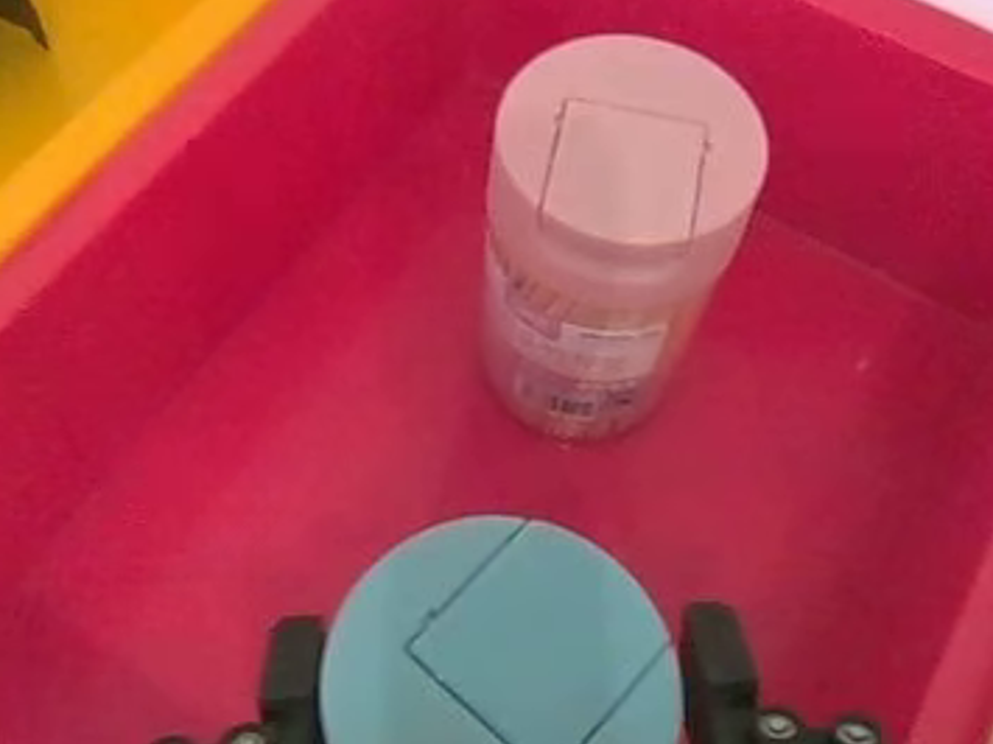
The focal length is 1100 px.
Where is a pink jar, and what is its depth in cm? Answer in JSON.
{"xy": [627, 183], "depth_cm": 19.1}
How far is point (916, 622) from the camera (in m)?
0.19
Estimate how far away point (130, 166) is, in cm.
20.4
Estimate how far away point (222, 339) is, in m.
0.26
